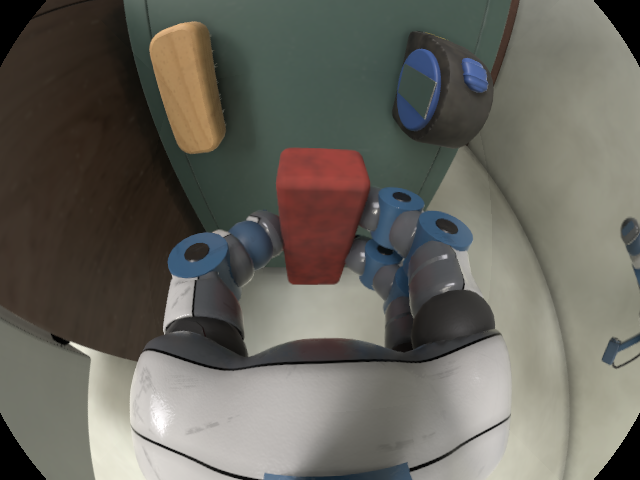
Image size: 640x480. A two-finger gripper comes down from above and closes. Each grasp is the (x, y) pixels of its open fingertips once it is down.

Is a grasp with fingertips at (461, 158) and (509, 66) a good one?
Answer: No

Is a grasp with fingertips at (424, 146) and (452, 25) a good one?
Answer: Yes

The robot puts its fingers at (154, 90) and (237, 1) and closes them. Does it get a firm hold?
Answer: Yes

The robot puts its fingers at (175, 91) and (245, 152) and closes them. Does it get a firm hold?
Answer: No

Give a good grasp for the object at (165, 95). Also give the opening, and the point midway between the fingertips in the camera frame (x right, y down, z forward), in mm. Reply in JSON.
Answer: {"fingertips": [[167, 122], [249, 55]], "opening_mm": 87, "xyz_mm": [-84, -106, 114]}

